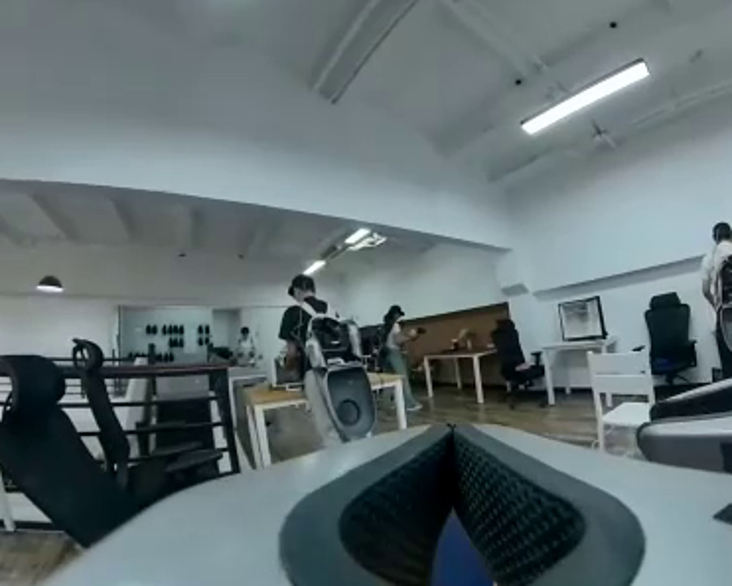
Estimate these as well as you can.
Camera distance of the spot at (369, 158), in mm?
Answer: 2754
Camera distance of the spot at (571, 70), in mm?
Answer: 1937
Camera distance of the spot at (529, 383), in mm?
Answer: 3472
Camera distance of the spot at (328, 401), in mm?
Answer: 1820
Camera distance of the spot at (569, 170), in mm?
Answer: 3002
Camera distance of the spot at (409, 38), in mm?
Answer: 1989
